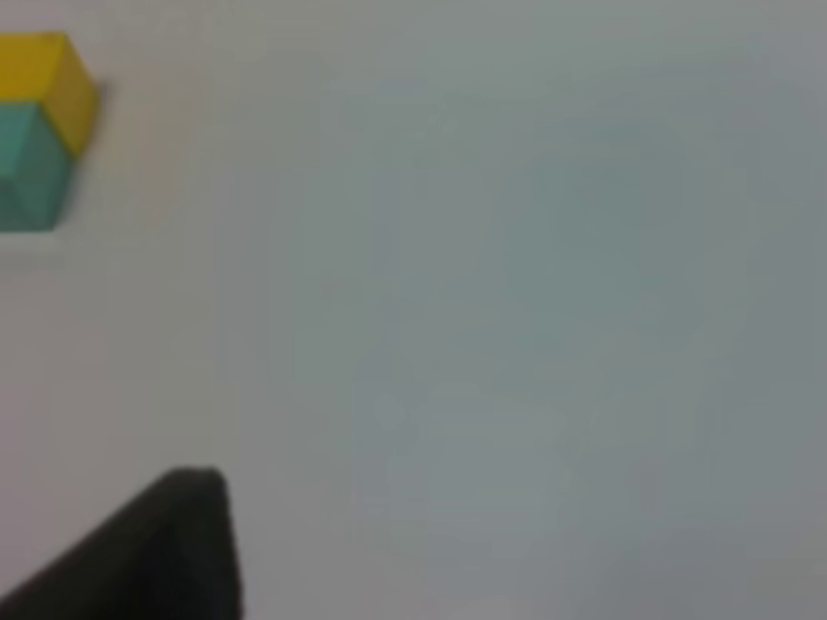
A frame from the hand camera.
Determine whether the yellow cube @ <42, 74> is positioned to the right of the gripper in the frame.
[a] No
[b] Yes
Answer: a
How much farther forward along the approach axis is the yellow cube @ <42, 74> than the fingertips?
[a] 18 centimetres
[b] 61 centimetres
[c] 34 centimetres
Answer: c
